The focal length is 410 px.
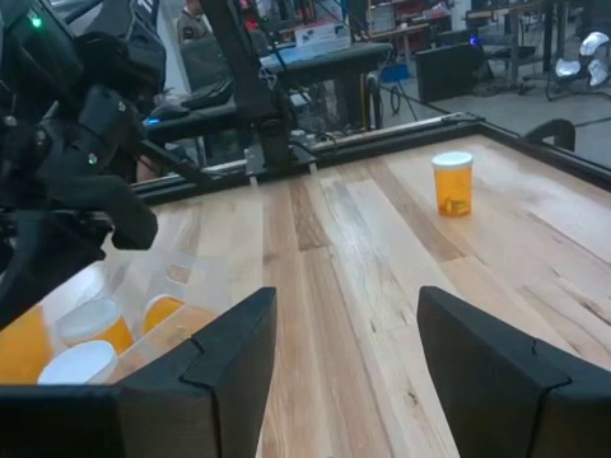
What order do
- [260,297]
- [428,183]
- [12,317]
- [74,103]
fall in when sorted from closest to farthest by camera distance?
[260,297], [12,317], [74,103], [428,183]

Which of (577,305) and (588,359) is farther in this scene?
(577,305)

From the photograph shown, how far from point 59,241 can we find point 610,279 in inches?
16.48

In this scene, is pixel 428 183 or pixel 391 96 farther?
pixel 391 96

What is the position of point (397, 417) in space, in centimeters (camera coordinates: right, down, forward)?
(5.9, 12.1, 26.3)

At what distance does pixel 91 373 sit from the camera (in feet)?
0.804

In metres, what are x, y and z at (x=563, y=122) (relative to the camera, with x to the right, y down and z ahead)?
(0.384, -0.158, 0.608)

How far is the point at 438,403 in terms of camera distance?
0.870ft

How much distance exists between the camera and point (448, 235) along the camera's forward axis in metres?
0.450

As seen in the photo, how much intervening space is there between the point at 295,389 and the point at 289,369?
22 millimetres

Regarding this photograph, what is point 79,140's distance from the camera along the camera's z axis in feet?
0.951

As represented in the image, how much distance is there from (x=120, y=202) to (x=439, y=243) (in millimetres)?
314

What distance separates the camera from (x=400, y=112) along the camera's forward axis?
387.6 centimetres

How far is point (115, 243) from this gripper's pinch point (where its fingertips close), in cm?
23.4

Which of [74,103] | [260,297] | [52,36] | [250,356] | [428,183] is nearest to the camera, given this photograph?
[250,356]

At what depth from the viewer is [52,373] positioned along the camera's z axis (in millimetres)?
250

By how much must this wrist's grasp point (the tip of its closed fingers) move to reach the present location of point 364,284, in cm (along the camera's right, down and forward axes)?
(4.6, 3.4, 29.2)

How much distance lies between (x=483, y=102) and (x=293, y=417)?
14.594ft

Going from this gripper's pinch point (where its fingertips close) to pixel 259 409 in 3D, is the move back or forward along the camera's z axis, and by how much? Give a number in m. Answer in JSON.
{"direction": "back", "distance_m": 0.023}

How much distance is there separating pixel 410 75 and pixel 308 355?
434.8cm

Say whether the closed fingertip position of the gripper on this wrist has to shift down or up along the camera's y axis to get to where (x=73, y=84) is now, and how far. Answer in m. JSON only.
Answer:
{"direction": "up", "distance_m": 0.123}

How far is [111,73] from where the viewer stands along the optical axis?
0.320 metres

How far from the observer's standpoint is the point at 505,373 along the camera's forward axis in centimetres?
6.6

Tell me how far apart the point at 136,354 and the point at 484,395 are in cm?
23.4

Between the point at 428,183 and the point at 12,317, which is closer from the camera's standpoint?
the point at 12,317

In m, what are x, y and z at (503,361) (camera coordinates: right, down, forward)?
(0.032, 0.022, 0.066)

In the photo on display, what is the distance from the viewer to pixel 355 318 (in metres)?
0.358
